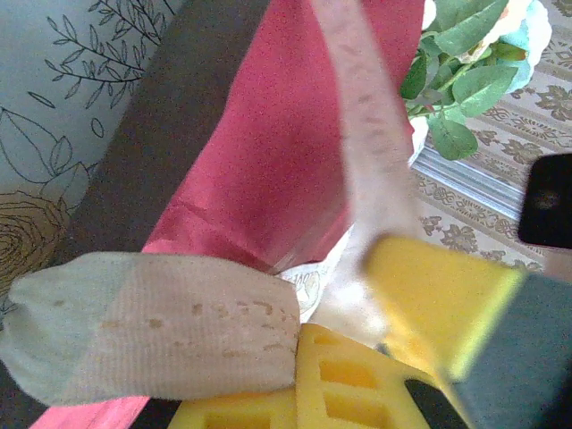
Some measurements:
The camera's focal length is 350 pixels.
**Question:** how far between point 49,36 and point 550,164
(Unit: cm) Reply in plain English.
**Answer:** The Euclidean distance from point 49,36 to point 550,164 measures 19.2 cm.

**Question:** Of the two, point 290,177 and point 538,386, which is closest to the camera? Reply in plain English.
**Answer:** Measured from the camera, the closer of point 290,177 and point 538,386 is point 538,386.

**Question:** how far is point 538,386 from point 64,129 in real life
(Unit: cm) Reply in plain English.
**Answer:** The real-world distance between point 64,129 and point 538,386 is approximately 15.5 cm.

